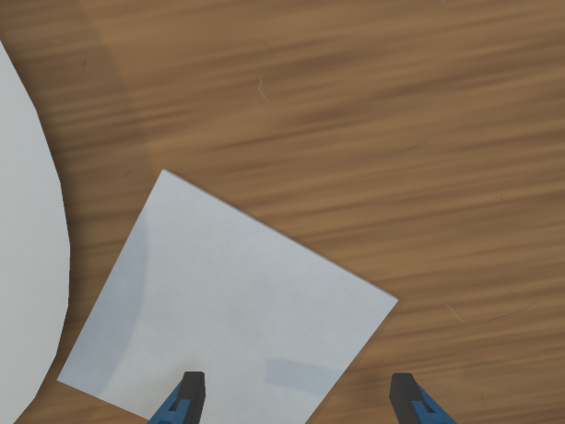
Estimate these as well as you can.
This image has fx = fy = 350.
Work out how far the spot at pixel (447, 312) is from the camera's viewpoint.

14.6cm

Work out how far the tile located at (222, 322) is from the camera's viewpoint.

14.2cm

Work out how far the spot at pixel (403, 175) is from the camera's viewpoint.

13.0cm

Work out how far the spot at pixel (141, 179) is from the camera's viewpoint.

12.8cm

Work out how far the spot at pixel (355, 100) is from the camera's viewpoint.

12.3cm

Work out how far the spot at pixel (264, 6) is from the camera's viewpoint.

11.4cm

